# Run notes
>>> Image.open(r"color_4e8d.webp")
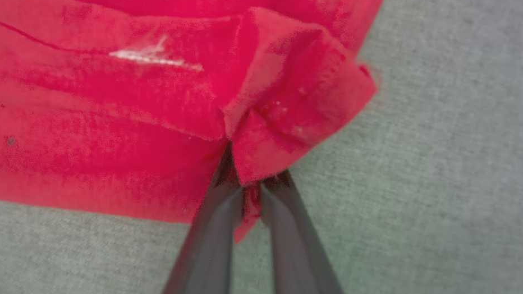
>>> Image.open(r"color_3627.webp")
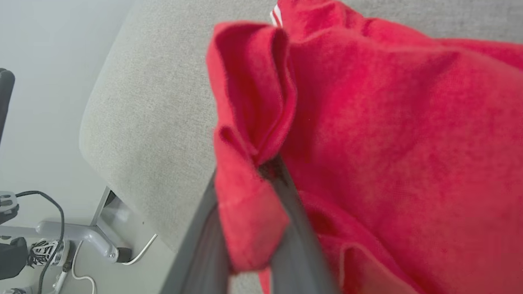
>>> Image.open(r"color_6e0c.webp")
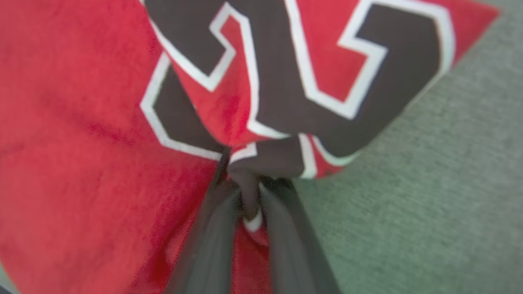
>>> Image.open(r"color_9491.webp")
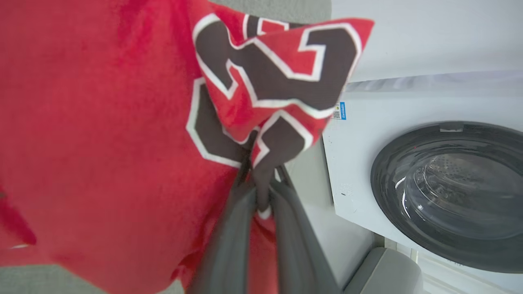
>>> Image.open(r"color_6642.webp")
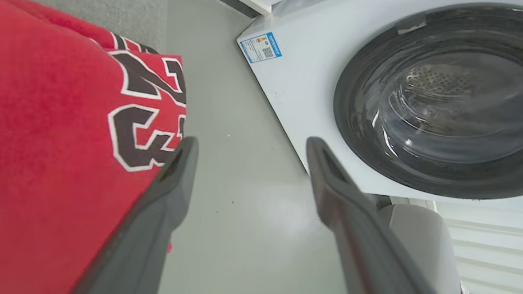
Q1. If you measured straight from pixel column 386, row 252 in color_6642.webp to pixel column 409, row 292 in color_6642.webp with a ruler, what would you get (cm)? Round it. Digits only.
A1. 1

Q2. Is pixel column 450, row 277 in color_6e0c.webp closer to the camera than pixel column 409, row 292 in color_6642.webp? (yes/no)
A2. No.

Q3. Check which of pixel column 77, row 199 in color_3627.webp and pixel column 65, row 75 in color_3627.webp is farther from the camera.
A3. pixel column 77, row 199 in color_3627.webp

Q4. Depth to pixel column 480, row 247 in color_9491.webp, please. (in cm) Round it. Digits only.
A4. 54

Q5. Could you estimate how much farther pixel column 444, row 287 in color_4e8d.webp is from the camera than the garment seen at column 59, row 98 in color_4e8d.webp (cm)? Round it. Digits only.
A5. 3

